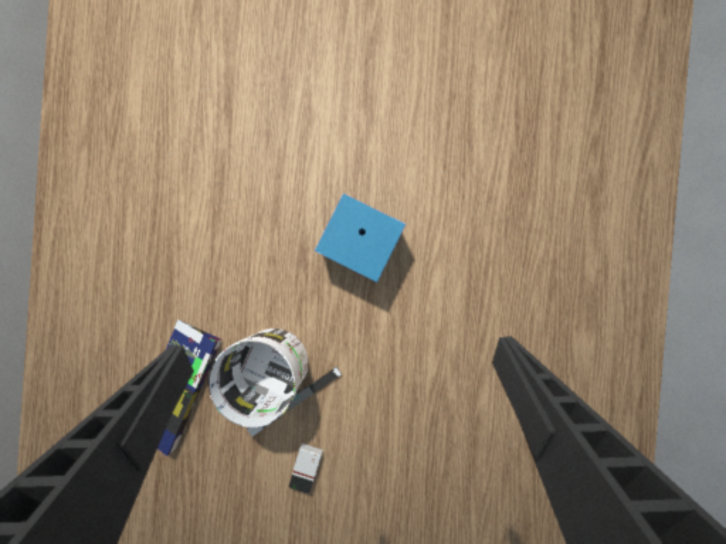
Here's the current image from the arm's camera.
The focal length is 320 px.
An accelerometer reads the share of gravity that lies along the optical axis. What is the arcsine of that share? roughly 88°
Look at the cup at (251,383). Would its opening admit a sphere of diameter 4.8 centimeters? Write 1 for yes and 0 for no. 1
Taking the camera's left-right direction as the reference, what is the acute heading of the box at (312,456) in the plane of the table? roughly 73°
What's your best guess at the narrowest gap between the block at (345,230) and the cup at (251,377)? roughly 10.5 centimeters
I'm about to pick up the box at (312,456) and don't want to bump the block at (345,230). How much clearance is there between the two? roughly 22.1 centimeters
